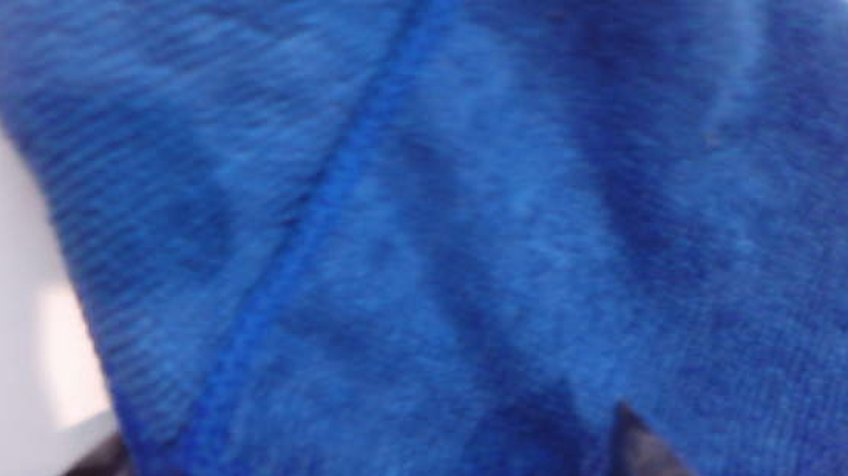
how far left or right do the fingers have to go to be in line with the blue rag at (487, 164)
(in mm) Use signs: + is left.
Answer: -15
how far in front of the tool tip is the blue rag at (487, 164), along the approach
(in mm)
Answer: 35
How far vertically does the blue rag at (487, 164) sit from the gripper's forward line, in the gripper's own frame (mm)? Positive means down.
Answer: -21
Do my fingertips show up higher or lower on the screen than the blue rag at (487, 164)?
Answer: lower
